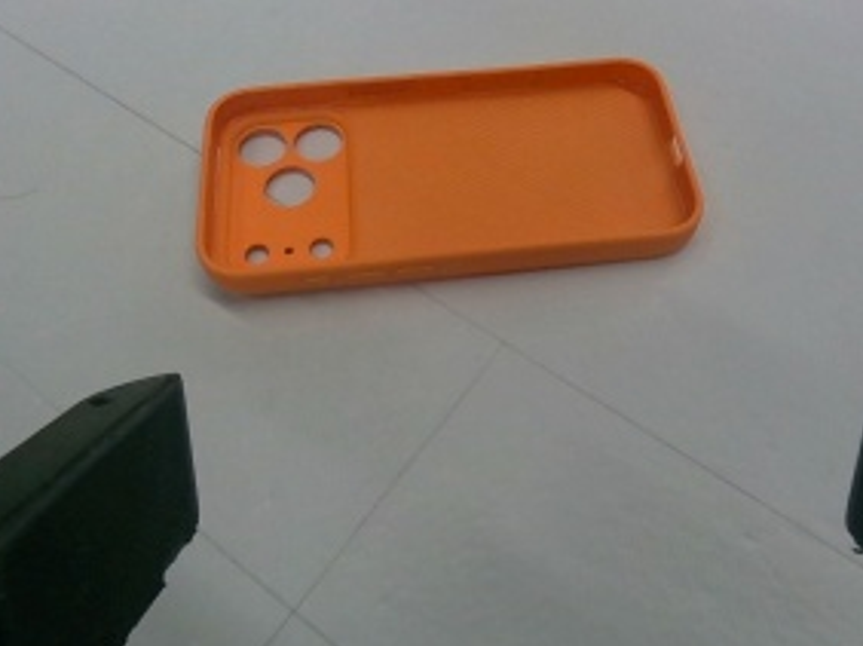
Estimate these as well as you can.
What is the longest measurement of the orange phone case? In centimeters, please. Answer in JSON. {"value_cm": 15.8}
From the camera, how far is the orange phone case? In centimeters, please. Answer in JSON. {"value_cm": 22.1}
